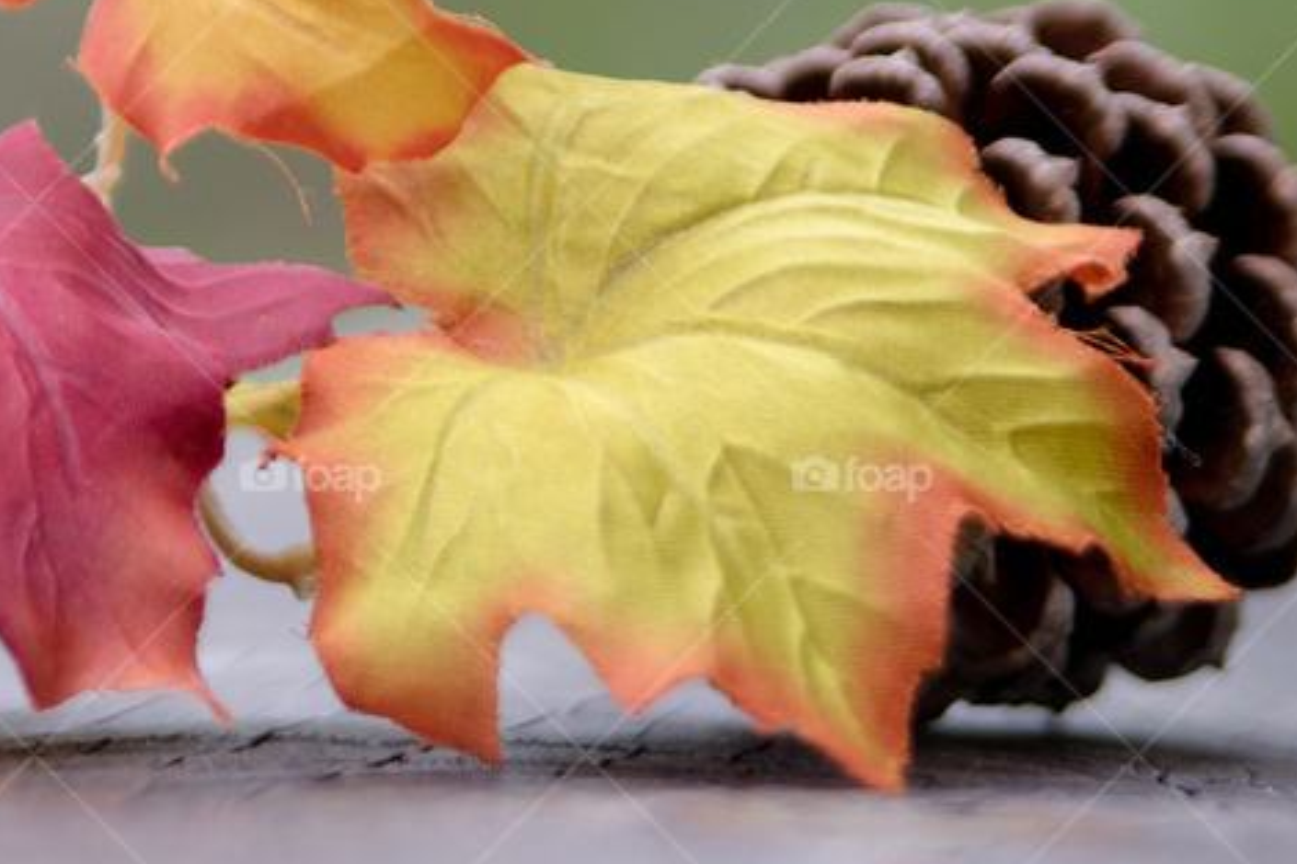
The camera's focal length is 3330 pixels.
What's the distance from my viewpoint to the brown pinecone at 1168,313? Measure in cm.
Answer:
around 27.4 centimetres
